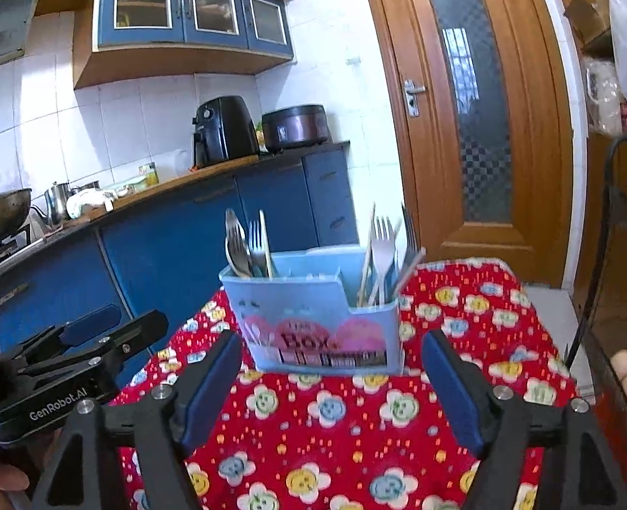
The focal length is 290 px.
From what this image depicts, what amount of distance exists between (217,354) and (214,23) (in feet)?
4.431

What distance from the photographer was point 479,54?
0.923 meters

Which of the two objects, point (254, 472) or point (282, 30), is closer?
point (254, 472)

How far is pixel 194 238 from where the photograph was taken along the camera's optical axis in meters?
0.769

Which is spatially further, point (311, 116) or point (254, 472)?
point (311, 116)

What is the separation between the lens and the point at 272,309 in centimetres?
30.0

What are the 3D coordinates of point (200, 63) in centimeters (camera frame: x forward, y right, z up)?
(107.3, -53.9, 88.2)

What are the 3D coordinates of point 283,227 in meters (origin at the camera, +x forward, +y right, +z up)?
(1.099, -0.113, 0.103)

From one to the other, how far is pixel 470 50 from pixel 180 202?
132.7 centimetres

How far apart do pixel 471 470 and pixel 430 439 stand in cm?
5.2

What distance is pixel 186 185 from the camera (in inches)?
28.24

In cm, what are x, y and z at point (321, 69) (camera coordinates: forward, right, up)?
(134.1, 3.1, 99.1)

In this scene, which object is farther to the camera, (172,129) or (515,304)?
(172,129)

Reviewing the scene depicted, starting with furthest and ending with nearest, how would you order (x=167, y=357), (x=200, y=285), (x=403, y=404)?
(x=200, y=285), (x=167, y=357), (x=403, y=404)

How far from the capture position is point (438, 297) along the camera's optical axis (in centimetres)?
41.9

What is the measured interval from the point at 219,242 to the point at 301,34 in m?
1.282

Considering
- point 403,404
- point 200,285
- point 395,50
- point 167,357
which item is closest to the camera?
point 403,404

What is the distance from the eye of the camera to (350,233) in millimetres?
1572

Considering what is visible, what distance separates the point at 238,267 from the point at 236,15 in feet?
4.295

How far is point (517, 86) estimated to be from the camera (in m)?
0.892

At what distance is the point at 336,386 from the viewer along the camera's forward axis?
29.7 centimetres

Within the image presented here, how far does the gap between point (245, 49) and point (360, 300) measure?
4.276 ft

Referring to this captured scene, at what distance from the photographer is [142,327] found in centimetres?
15.0
